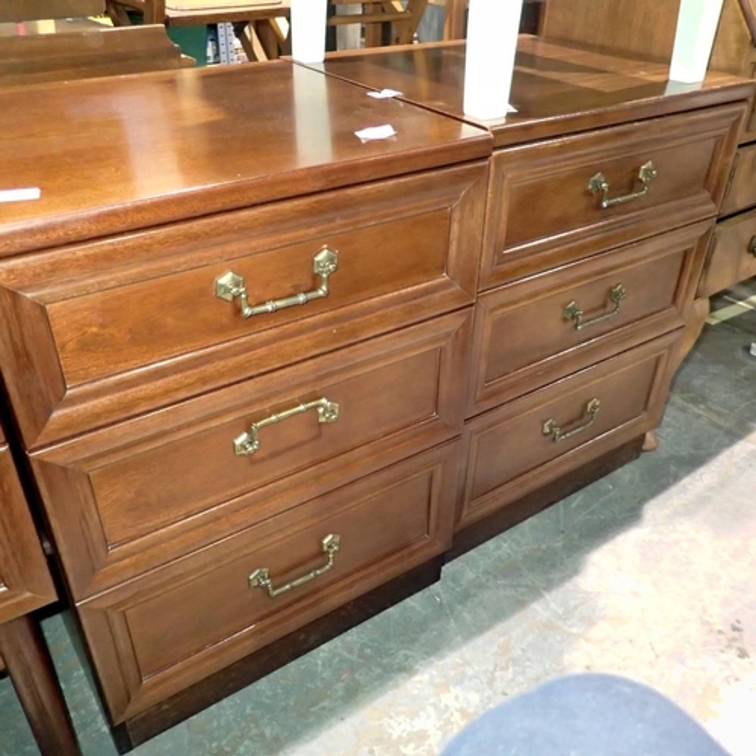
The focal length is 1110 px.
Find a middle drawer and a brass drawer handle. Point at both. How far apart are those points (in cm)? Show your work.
Middle drawer: pixel (223, 464), depth ~ 144.1 cm
Brass drawer handle: pixel (239, 288), depth ~ 133.4 cm
Difference in the image plane ~ 22.4 cm
Depth difference = 144.1 - 133.4 = 10.7 cm
Distance = sqrt(difference in the image plane**2 + depth difference**2) = sqrt(22.4**2 + 10.7**2) = 24.8 cm
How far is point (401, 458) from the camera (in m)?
1.621
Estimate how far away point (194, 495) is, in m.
1.436
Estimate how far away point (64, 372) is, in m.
1.268
